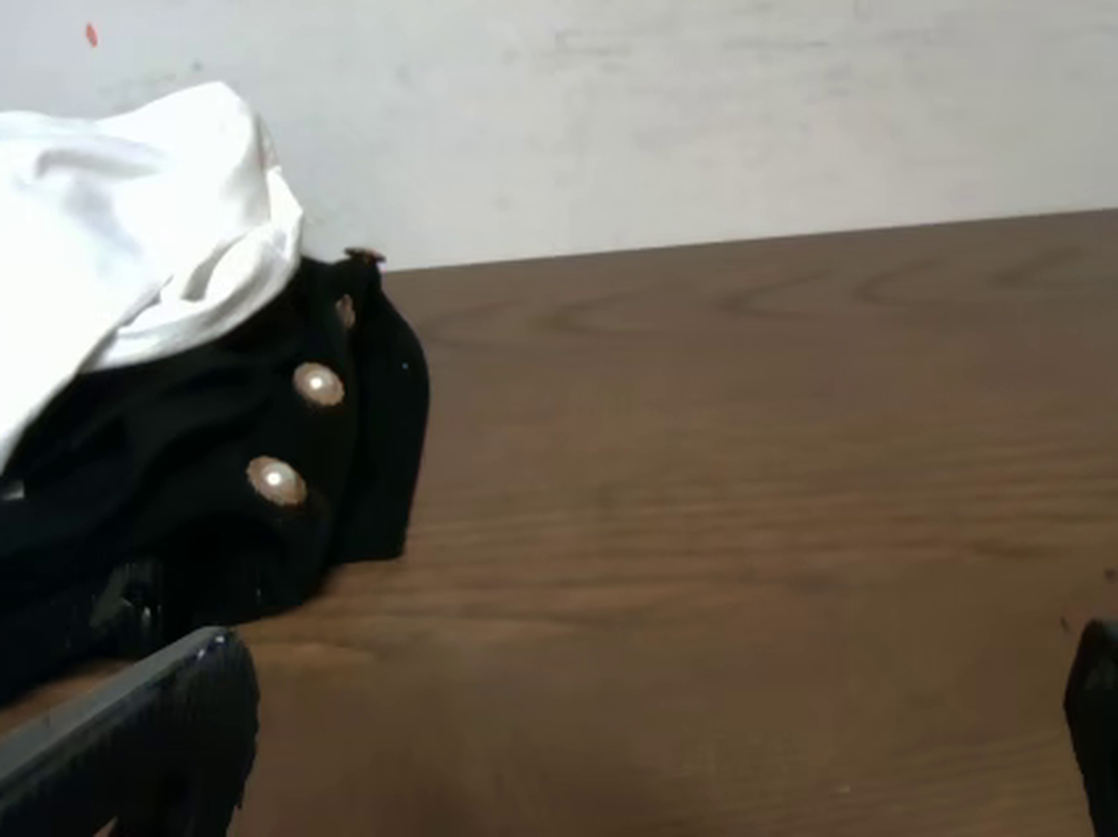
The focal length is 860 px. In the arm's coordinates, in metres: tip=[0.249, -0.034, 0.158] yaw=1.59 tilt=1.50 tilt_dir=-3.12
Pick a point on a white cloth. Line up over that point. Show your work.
White cloth: at (40, 248)
Going straight down, the gripper lands: below the picture
Offset right in the picture ≈ -0.233 m
Offset up in the picture ≈ 0.240 m
Picture right, in the arm's axes = (cos(yaw), sin(yaw)) = (cos(1.59), sin(1.59)) = (-0.019, 1.000)
Picture up, in the arm's axes = (-sin(yaw), cos(yaw)) = (-1.000, -0.019)
Move = offset right × picture right + offset up × picture up = -0.233 × (-0.019, 1.000) + 0.240 × (-1.000, -0.019) = (-0.236, -0.238) m
New position = tip + move = (0.249, -0.034) + (-0.236, -0.238) = (0.013, -0.272) m
Length of the move = √((-0.236)² + (-0.238)²) = 0.335 m
Lined up before moving (within 0.02 m)? 0.335 ≥ 0.02, so no
